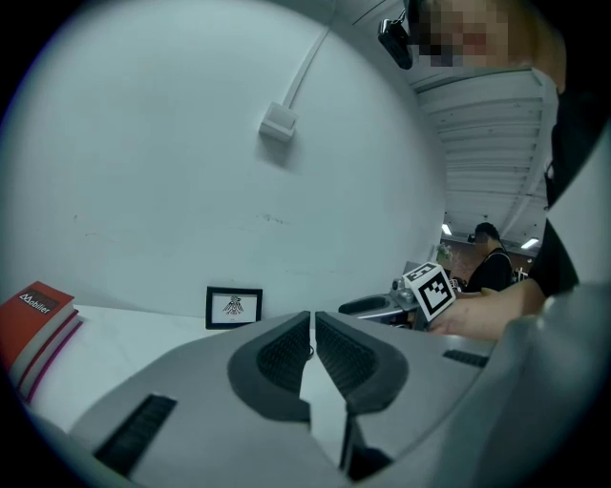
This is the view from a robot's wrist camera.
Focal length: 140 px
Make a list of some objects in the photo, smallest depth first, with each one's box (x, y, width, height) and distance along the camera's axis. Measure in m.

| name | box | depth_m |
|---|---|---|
| white wall switch box | [260, 102, 38, 40] | 0.304 |
| black picture frame | [205, 287, 58, 43] | 0.325 |

